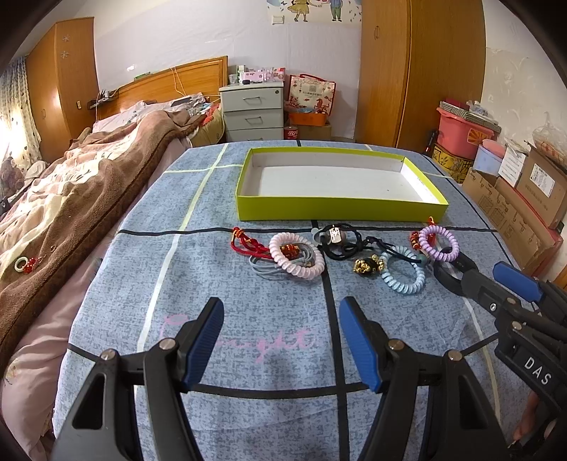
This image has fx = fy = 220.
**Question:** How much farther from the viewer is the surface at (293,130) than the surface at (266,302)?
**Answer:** Around 126 cm.

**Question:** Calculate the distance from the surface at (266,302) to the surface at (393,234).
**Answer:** Around 16 cm.

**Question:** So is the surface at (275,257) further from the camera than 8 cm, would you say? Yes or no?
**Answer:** Yes.

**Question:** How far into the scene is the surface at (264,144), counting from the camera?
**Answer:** Around 43 cm.

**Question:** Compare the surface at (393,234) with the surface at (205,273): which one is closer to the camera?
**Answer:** The surface at (205,273).

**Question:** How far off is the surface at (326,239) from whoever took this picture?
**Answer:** Around 22 cm.

